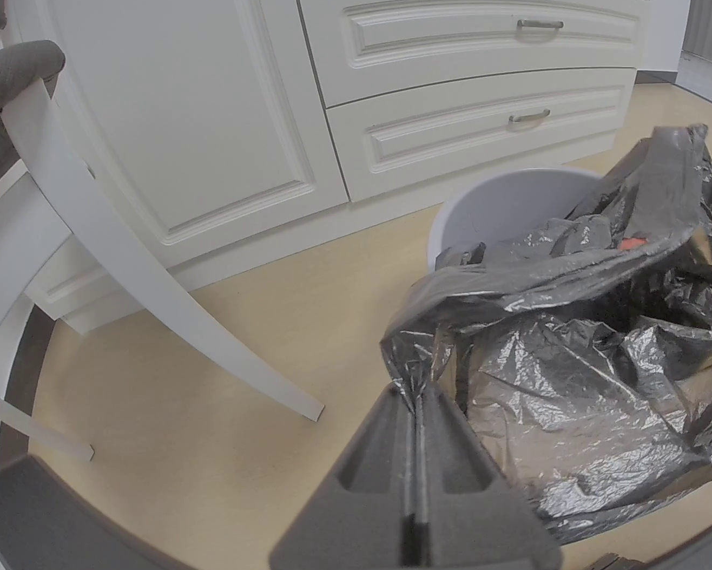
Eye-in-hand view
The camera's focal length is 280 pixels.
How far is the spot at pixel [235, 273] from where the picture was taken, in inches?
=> It's 23.0 in away.
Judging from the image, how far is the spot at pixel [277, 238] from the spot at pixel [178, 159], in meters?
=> 0.228 m
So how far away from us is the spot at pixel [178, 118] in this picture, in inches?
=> 13.0 in or so.
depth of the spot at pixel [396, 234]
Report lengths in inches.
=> Approximately 21.7 in.
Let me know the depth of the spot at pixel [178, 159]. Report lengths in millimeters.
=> Estimated at 374 mm.
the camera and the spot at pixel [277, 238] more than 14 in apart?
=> Yes.
